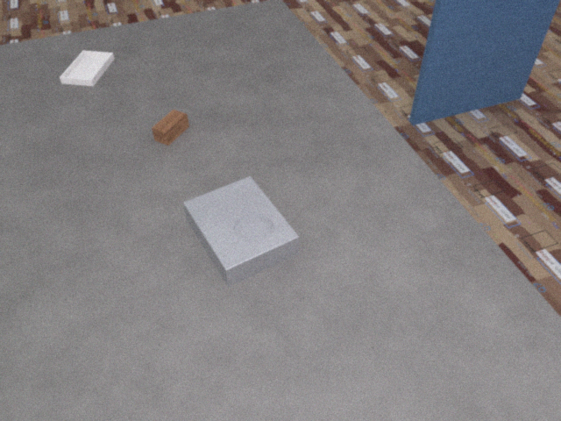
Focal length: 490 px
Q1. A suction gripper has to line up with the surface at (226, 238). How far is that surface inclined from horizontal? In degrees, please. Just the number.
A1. 0

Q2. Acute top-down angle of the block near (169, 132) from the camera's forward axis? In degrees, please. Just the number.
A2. 29

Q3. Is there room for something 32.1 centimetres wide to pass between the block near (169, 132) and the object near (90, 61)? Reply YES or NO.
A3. NO

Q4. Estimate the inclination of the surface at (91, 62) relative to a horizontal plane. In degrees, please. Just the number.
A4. 0

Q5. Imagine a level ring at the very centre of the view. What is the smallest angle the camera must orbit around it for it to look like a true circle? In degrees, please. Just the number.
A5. 44

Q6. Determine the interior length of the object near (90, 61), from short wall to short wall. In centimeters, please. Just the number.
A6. 7.9

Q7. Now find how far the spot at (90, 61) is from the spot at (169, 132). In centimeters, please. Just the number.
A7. 26.8

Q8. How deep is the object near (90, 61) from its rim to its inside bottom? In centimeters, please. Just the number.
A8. 0.8

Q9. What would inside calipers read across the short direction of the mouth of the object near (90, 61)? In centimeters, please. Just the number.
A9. 4.7

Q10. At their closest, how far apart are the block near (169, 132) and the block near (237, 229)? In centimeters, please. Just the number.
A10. 13.7

